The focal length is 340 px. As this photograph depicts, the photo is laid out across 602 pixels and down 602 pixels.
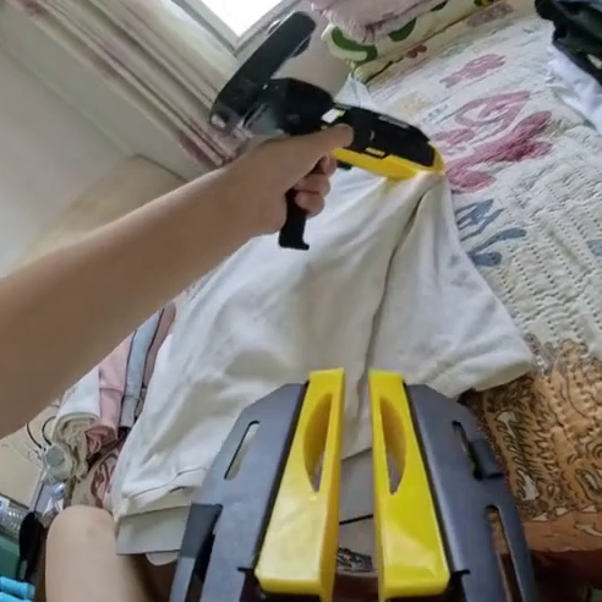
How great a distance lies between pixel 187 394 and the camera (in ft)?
1.35

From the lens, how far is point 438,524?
0.06 metres

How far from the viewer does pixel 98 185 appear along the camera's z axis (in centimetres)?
210.0

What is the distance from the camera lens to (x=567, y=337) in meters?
0.18

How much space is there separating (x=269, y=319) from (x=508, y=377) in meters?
0.24

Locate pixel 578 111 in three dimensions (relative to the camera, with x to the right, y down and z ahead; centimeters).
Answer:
(29.9, -24.1, 29.4)

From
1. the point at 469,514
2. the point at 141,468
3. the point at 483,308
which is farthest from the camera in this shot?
the point at 141,468

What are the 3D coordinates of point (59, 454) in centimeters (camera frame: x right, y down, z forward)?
(-76.9, 41.6, 86.5)

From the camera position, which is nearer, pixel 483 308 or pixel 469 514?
pixel 469 514

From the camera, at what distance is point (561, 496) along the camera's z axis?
139 millimetres

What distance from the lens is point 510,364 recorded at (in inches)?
7.35

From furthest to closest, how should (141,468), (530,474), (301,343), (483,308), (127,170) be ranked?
(127,170) > (141,468) > (301,343) > (483,308) > (530,474)

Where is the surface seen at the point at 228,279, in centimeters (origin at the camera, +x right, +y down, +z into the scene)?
(-10.5, -3.3, 50.6)

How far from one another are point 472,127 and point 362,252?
28.7 cm

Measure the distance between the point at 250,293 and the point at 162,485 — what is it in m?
0.26

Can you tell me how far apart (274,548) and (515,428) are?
0.584 feet

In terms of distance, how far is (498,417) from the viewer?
7.13 inches

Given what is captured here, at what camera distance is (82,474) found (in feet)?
2.33

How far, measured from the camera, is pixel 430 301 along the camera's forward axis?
0.26m

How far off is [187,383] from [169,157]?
2479mm

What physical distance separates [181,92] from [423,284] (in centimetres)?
234.2

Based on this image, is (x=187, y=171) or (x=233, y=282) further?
(x=187, y=171)

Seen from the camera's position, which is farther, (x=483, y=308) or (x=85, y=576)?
(x=85, y=576)
